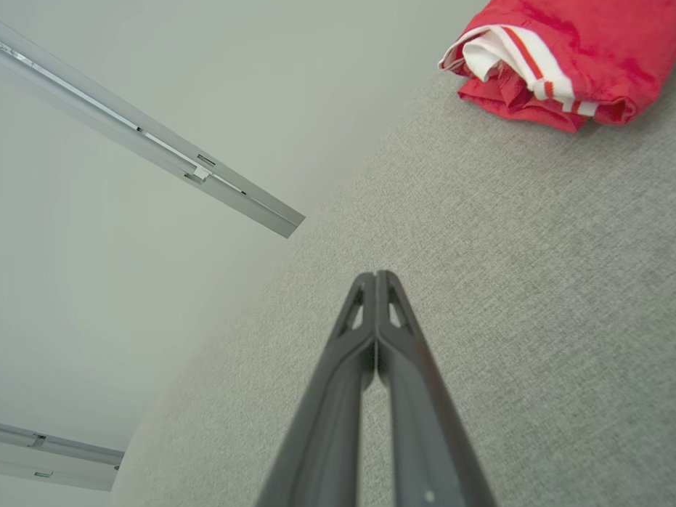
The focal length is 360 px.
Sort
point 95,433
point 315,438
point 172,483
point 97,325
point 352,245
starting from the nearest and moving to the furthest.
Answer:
point 315,438 < point 352,245 < point 172,483 < point 97,325 < point 95,433

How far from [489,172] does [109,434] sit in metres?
1.438

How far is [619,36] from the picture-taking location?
0.149 metres

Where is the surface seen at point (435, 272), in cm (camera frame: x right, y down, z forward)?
(5.9, 1.2, 21.4)

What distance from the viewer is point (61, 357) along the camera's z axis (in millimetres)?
973

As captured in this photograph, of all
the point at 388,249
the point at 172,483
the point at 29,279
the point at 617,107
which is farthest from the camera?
the point at 29,279

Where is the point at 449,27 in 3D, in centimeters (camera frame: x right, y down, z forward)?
(21.2, -43.0, 66.2)

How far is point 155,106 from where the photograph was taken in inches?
26.73

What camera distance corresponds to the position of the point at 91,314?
917 mm

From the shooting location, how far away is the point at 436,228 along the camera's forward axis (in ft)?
0.769

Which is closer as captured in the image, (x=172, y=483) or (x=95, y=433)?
(x=172, y=483)

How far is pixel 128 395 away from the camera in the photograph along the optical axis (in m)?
1.098

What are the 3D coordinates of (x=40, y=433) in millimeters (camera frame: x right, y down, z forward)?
(-928, 561, 1133)

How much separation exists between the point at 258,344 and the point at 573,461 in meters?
0.288

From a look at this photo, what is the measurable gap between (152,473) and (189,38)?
2.174 feet

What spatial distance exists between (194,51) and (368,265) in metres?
0.583

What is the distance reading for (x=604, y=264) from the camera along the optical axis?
14.2cm

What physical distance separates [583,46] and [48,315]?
1132 mm

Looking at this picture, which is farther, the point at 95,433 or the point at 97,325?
the point at 95,433

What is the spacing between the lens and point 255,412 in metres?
0.300

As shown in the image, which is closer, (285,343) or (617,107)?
(617,107)

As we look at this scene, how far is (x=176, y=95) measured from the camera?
2.210 ft

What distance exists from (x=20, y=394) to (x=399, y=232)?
126.2 centimetres
